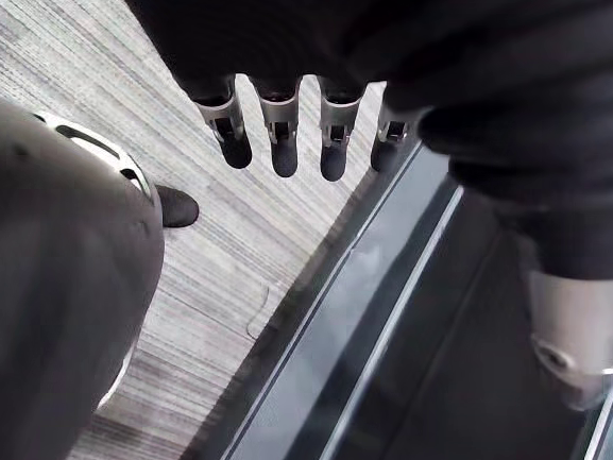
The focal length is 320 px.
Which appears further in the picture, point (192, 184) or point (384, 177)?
point (384, 177)

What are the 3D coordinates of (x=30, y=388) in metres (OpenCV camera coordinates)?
(-0.107, 0.062, 0.126)

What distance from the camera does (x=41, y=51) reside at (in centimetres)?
50.2

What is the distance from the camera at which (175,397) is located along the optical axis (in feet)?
1.935

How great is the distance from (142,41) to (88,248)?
0.538 metres

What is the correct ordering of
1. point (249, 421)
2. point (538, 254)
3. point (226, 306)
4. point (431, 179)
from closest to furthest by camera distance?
point (538, 254) < point (249, 421) < point (226, 306) < point (431, 179)

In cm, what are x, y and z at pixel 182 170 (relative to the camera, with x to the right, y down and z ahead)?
(-22.1, -10.5, 59.6)

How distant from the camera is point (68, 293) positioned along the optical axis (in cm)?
14.5

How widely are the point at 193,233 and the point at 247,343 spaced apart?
0.248 metres

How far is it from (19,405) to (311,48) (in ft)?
0.524

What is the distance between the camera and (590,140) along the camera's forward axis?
5.2 centimetres

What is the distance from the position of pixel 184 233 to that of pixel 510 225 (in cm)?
59.0

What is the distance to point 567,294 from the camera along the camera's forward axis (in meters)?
0.075

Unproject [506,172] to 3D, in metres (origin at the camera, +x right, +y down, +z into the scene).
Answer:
(0.041, -0.012, 0.066)

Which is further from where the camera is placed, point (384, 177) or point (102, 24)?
point (384, 177)

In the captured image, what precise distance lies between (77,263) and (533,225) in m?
0.175

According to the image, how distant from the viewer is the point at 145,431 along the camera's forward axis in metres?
0.563

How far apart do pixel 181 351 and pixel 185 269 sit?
0.498ft

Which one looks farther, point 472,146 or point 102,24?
point 102,24

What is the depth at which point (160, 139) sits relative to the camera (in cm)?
57.9

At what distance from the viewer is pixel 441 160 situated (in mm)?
722

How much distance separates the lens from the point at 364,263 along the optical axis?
0.627 meters

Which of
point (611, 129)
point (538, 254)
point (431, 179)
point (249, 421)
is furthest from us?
point (431, 179)
